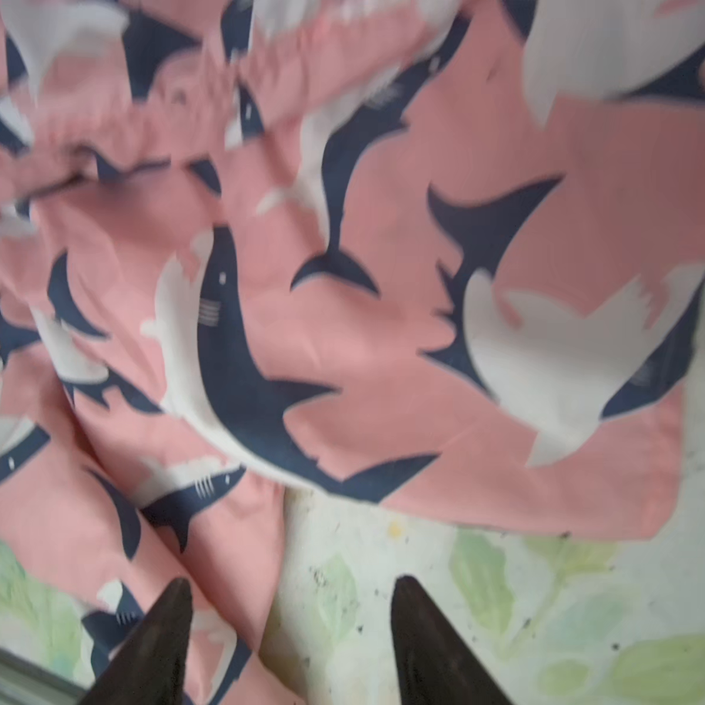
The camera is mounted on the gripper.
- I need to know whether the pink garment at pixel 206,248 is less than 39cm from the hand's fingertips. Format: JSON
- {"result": true}
